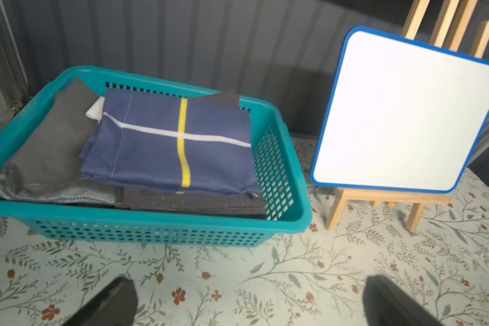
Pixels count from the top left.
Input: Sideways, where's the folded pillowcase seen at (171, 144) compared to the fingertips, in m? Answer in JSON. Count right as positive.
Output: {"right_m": -0.099}
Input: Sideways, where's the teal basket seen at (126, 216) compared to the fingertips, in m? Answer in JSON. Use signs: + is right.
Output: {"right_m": -0.113}
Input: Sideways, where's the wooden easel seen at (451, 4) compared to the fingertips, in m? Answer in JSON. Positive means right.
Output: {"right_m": 0.276}
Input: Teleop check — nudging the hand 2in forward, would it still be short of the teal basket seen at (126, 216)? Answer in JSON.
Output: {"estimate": true}
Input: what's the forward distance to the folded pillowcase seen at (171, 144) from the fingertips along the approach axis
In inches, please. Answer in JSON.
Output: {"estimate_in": 8.9}
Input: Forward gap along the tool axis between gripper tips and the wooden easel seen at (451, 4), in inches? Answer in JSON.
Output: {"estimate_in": 12.3}
